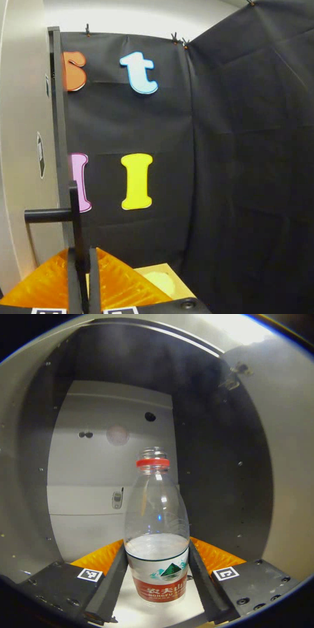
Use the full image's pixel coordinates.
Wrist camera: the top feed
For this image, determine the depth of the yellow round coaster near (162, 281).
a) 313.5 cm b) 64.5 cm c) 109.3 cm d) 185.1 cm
b
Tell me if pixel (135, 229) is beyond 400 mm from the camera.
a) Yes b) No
a
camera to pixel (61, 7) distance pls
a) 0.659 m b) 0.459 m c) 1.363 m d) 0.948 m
d
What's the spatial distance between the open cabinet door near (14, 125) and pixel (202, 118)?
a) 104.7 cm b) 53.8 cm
a
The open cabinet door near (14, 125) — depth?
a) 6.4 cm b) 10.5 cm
b
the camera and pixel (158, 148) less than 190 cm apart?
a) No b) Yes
b
